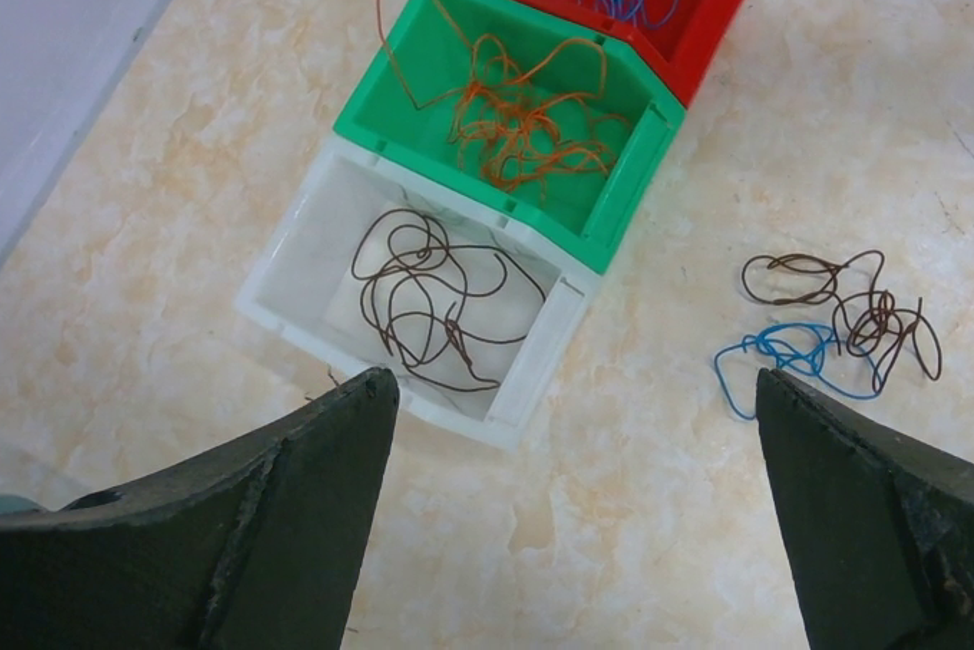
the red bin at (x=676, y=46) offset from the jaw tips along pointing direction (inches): 11.5
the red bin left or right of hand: right
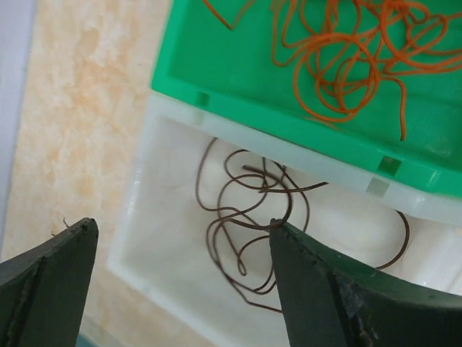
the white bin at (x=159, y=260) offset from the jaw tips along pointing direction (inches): 1.1
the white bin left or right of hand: left
